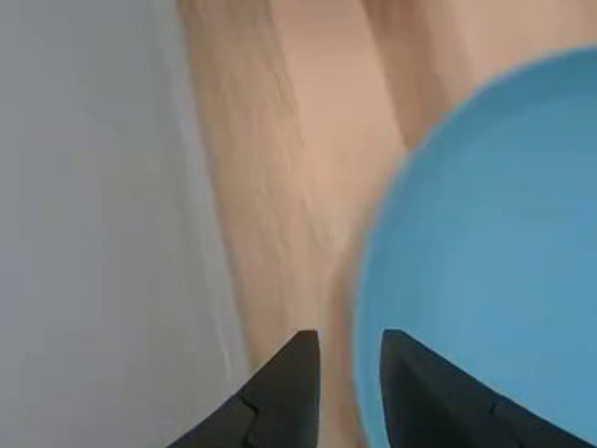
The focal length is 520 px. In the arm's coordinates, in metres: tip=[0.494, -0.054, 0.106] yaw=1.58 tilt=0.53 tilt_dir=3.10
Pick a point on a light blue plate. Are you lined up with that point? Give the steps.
Light blue plate: pixel (586, 256)
Going straight down, the gripper lands at: (315, 348)
Offset right in the picture ~ 0.126 m
Offset up in the picture ~ 0.043 m
Picture right, in the arm's axes = (cos(yaw), sin(yaw)) = (cos(1.58), sin(1.58)) = (-0.009, 1.000)
Picture up, in the arm's axes = (-sin(yaw), cos(yaw)) = (-1.000, -0.009)
Move = offset right * picture right + offset up * picture up = 0.126 * (-0.009, 1.000) + 0.043 * (-1.000, -0.009) = (-0.044, 0.126) m
Target = tip + move = (0.494, -0.054) + (-0.044, 0.126) = (0.450, 0.072) m
Distance to move = sqrt((-0.044)**2 + 0.126**2) = 0.133 m
Lined up (within 0.02 m)? 0.133 >= 0.02, so no
